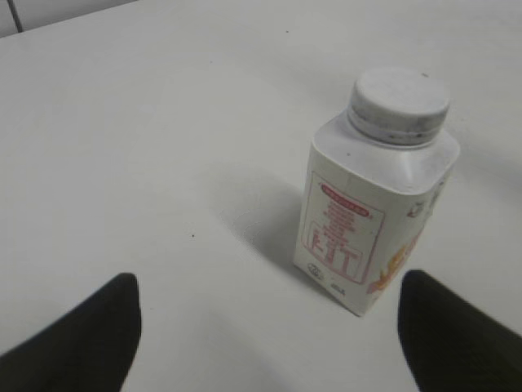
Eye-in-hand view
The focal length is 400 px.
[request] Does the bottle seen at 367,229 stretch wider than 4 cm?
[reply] Yes.
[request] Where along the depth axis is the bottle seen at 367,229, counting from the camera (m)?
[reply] 0.181
